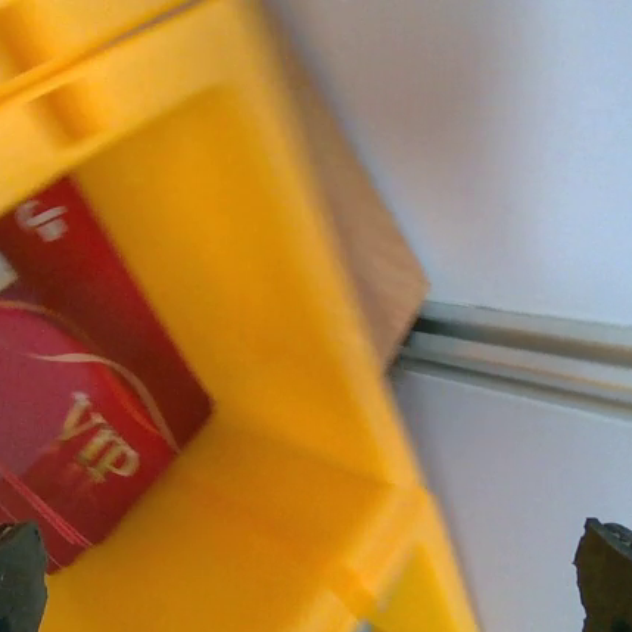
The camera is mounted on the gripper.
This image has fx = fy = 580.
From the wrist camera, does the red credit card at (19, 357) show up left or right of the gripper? left
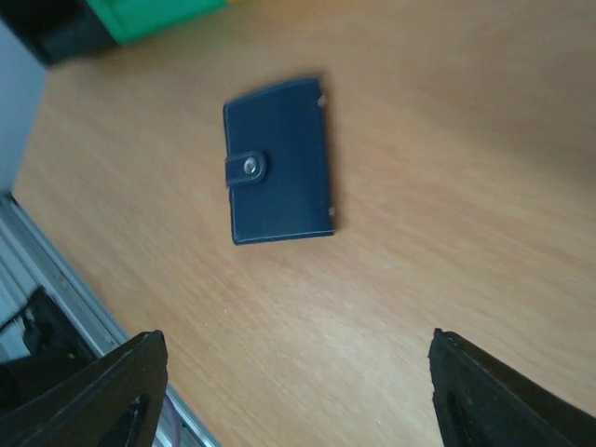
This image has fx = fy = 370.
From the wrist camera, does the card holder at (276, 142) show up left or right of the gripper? left
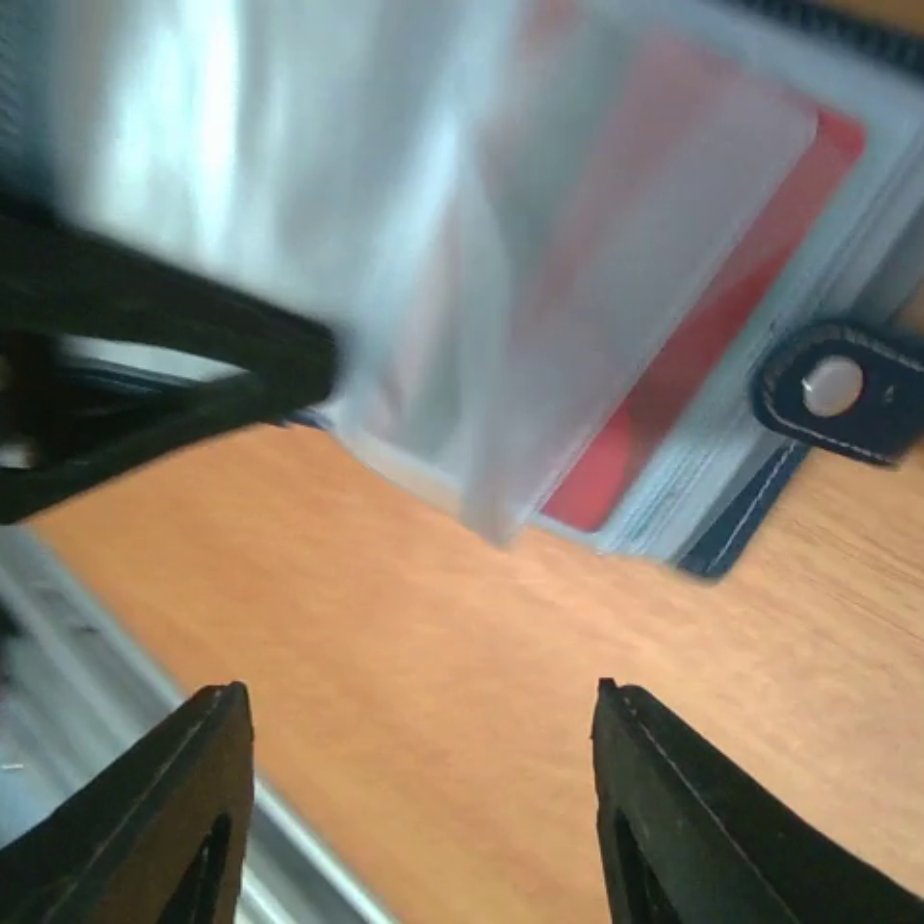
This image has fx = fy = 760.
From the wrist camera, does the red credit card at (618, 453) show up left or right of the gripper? right
